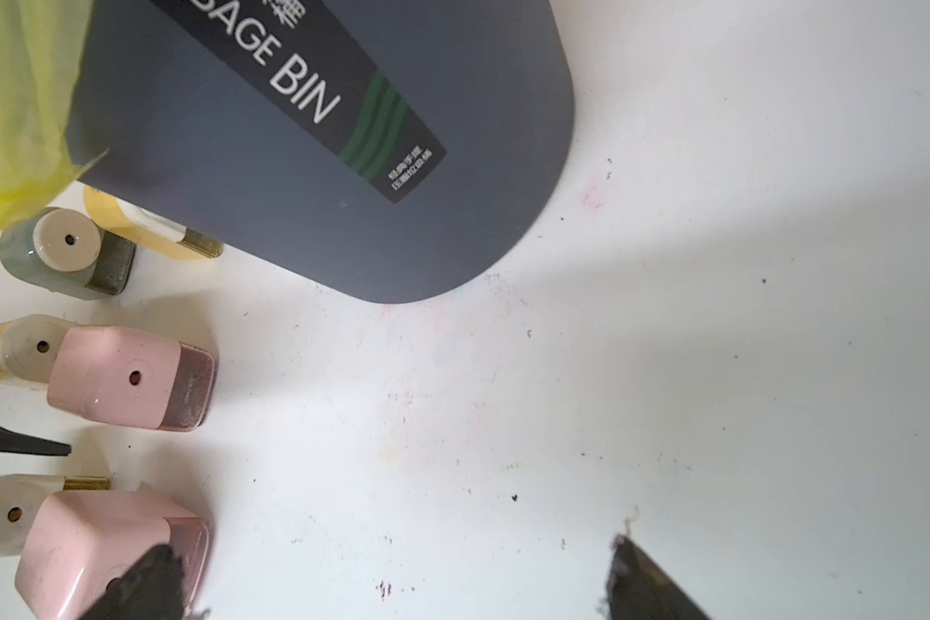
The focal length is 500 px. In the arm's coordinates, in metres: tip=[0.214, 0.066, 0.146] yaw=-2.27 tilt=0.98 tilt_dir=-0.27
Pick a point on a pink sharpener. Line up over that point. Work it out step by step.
Pink sharpener: at (97, 528)
Going straight down, the gripper lands at: (574, 548)
Gap right in the picture ≈ -0.235 m
Gap up in the picture ≈ 0.003 m
Picture right, in the arm's axes = (cos(yaw), sin(yaw)) = (cos(-2.27), sin(-2.27)) = (-0.644, -0.765)
Picture up, in the arm's axes = (-sin(yaw), cos(yaw)) = (0.765, -0.644)
Move = gap right × picture right + gap up × picture up = -0.235 × (-0.644, -0.765) + 0.003 × (0.765, -0.644) = (0.154, 0.178) m
New position = tip + move = (0.214, 0.066) + (0.154, 0.178) = (0.368, 0.244) m
Length of the move = √(0.154² + 0.178²) = 0.235 m
Lined up already (within 0.02 m)? 0.235 ≥ 0.02, so no
